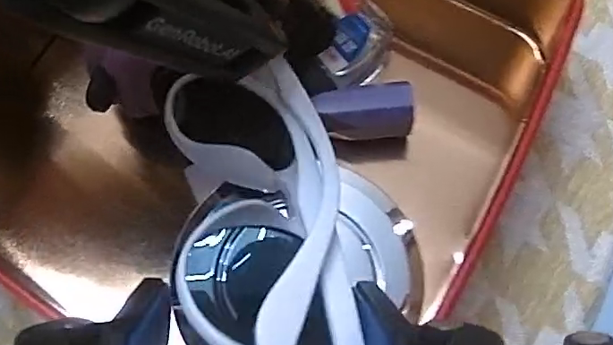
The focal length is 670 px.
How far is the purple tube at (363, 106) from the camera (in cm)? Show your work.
Physical span ≈ 2.0 cm
Opposite edges: (362, 85), (367, 142)
Span in the image = √((367 - 362)² + (142 - 85)²) = 57 px
Distance = focal length × physical span / span in the image = 670 × 2.0 / 57 = 23.5 cm
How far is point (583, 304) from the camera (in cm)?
21.7
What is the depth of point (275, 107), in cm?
17.6
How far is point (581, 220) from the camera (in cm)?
23.0
